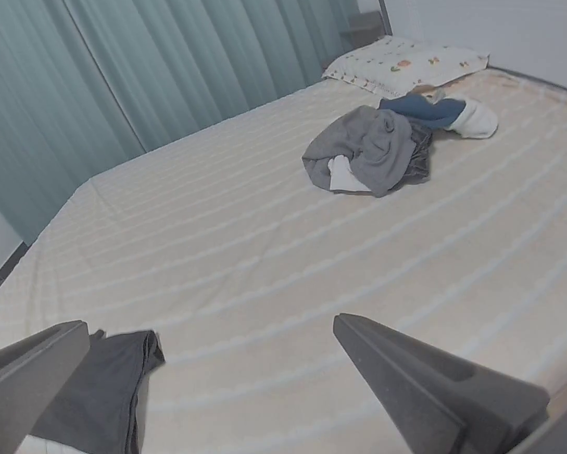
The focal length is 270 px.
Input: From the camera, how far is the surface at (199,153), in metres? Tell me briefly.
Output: Somewhere near 1.081 m.
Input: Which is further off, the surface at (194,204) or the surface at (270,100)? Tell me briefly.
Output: The surface at (270,100) is further.
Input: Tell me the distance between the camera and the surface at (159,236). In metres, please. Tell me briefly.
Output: About 0.668 m from the camera.
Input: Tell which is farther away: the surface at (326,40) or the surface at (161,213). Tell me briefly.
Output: The surface at (326,40) is further.
